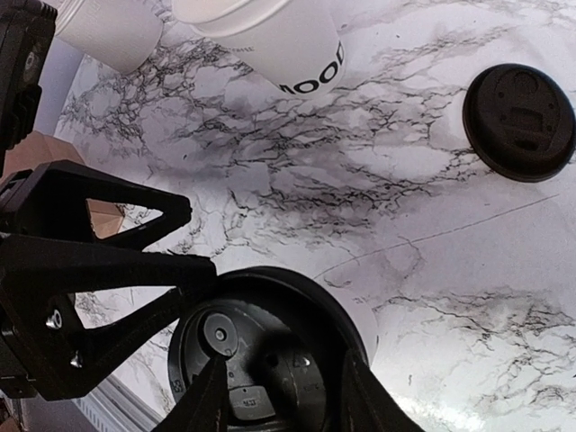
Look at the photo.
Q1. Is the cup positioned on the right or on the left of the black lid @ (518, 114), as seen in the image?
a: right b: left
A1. b: left

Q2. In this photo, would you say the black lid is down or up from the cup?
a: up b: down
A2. b: down

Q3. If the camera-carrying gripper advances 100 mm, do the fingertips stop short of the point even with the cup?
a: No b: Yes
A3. b: Yes

